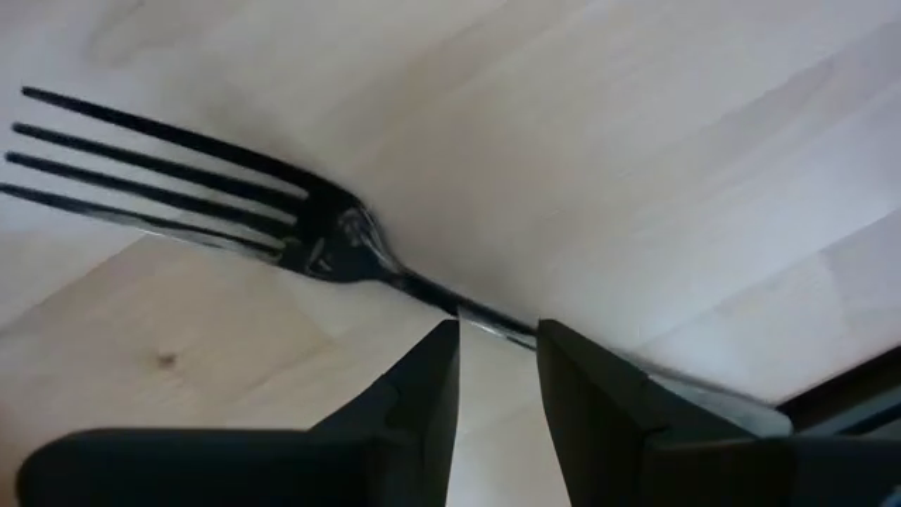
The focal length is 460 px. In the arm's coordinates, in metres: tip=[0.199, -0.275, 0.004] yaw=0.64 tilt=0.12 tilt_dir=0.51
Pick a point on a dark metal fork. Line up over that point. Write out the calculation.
Dark metal fork: at (324, 241)
Spot straight below the gripper: (487, 314)
Offset right in the picture ≈ -0.040 m
Offset up in the picture ≈ 0.022 m
Picture right, in the arm's axes = (cos(yaw), sin(yaw)) = (cos(0.64), sin(0.64)) = (0.802, 0.597)
Picture up, in the arm's axes = (-sin(yaw), cos(yaw)) = (-0.597, 0.802)
Move = offset right * picture right + offset up * picture up = -0.040 * (0.802, 0.597) + 0.022 * (-0.597, 0.802) = (-0.045, -0.006) m
New position = tip + move = (0.199, -0.275) + (-0.045, -0.006) = (0.154, -0.281) m
Distance to move = sqrt((-0.045)^2 + (-0.006)^2) = 0.045 m
Lined up already (within 0.02 m)? 0.045 >= 0.02, so no
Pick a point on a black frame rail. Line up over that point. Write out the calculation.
Black frame rail: at (859, 402)
Spot straight below the gripper: (487, 314)
Offset right in the picture ≈ 0.116 m
Offset up in the picture ≈ -0.034 m
Picture right, in the arm's axes = (cos(yaw), sin(yaw)) = (cos(0.64), sin(0.64)) = (0.802, 0.597)
Picture up, in the arm's axes = (-sin(yaw), cos(yaw)) = (-0.597, 0.802)
Move = offset right * picture right + offset up * picture up = 0.116 * (0.802, 0.597) + (-0.034) * (-0.597, 0.802) = (0.113, 0.042) m
New position = tip + move = (0.199, -0.275) + (0.113, 0.042) = (0.312, -0.233) m
Distance to move = sqrt(0.113^2 + 0.042^2) = 0.121 m
Lined up already (within 0.02 m)? 0.121 >= 0.02, so no
